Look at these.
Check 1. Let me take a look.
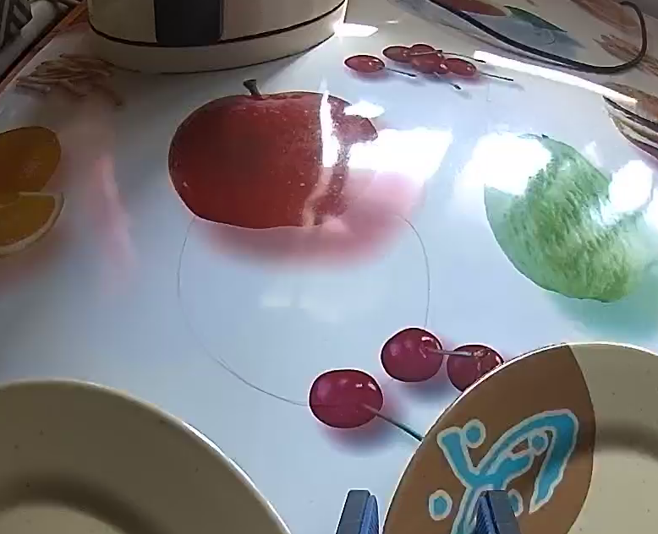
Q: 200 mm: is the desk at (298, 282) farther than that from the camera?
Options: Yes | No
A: No
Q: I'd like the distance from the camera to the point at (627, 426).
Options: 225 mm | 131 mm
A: 131 mm
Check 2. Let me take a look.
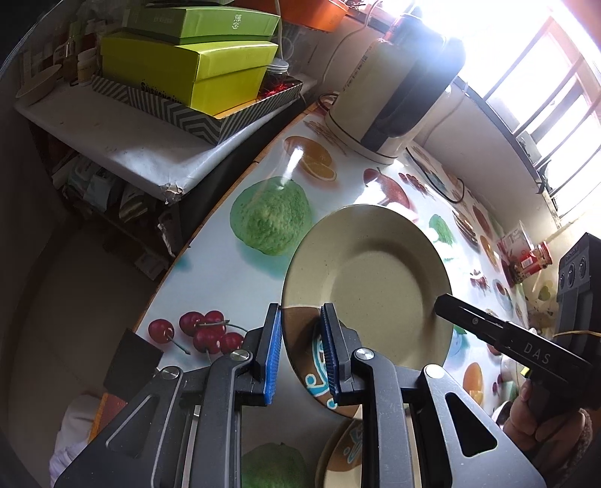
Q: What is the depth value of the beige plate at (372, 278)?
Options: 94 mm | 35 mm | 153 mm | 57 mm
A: 153 mm
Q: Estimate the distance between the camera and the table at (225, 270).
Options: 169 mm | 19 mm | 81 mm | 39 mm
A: 169 mm
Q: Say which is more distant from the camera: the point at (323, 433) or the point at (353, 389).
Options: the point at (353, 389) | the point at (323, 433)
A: the point at (323, 433)
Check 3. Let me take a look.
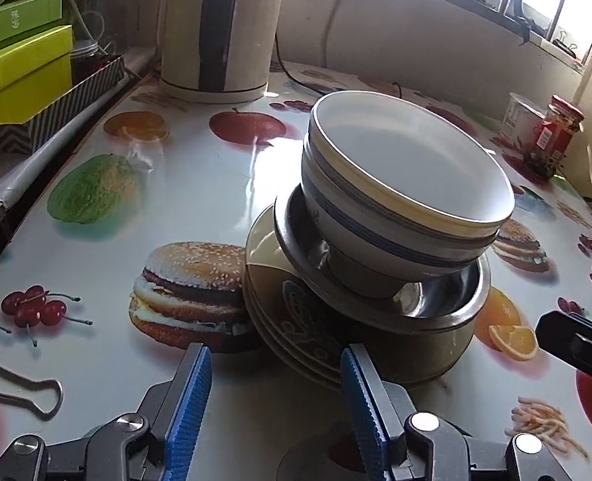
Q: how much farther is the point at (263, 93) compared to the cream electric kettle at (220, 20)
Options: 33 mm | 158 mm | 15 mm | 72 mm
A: 158 mm
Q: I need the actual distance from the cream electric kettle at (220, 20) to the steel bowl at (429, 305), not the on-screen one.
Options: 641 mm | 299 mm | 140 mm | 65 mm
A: 299 mm
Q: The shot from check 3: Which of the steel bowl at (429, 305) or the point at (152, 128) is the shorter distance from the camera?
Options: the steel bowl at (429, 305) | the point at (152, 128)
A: the steel bowl at (429, 305)
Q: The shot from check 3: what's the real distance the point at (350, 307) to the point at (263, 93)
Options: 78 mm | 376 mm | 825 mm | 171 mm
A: 376 mm
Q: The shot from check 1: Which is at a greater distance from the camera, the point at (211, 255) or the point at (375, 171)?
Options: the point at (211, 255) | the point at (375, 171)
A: the point at (375, 171)
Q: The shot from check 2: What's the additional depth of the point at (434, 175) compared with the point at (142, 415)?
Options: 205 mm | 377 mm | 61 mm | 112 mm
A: 377 mm
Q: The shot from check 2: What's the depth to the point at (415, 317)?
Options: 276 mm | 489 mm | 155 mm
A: 155 mm
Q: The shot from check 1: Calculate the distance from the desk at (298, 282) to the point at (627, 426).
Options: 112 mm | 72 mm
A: 112 mm
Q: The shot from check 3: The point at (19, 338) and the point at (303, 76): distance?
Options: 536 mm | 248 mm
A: 536 mm
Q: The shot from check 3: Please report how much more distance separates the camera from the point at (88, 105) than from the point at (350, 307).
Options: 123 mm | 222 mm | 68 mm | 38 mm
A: 222 mm
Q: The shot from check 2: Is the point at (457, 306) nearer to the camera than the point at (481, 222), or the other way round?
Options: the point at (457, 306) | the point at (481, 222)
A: the point at (457, 306)
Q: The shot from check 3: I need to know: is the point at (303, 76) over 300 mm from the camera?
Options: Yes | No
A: Yes
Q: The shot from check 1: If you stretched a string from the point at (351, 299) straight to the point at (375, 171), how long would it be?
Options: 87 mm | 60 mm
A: 60 mm
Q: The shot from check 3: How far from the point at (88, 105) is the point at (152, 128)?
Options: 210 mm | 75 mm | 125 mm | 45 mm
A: 125 mm
